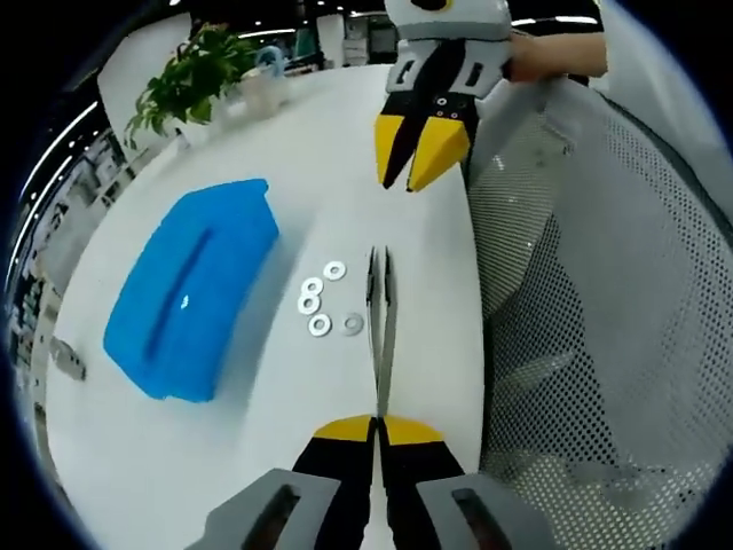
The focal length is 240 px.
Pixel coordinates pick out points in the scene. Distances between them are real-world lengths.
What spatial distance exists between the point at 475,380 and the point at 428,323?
46mm

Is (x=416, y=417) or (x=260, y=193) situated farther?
(x=260, y=193)

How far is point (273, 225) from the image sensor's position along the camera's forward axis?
0.181m

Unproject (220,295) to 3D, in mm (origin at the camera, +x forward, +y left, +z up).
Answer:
(131, 103, 2)

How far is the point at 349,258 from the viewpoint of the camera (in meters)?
0.177

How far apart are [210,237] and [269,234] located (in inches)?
3.56

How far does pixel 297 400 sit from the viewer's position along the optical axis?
129 mm

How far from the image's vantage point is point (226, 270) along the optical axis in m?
0.134

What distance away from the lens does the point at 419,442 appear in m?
0.081

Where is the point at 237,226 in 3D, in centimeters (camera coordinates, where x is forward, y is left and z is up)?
(19.6, 13.7, 6.9)

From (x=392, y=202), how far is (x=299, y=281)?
109 mm

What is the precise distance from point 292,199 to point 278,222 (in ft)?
0.113

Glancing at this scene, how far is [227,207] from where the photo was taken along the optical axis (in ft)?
0.591

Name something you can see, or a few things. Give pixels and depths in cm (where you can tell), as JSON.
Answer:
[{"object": "tweezers", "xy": [387, 335], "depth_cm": 14.7}, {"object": "container", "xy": [162, 345]}, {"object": "table", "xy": [288, 150], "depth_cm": 28.7}]

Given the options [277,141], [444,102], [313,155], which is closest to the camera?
[444,102]

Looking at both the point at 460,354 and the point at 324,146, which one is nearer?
the point at 460,354

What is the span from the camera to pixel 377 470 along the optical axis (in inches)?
4.24

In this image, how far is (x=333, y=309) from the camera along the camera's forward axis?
0.157m
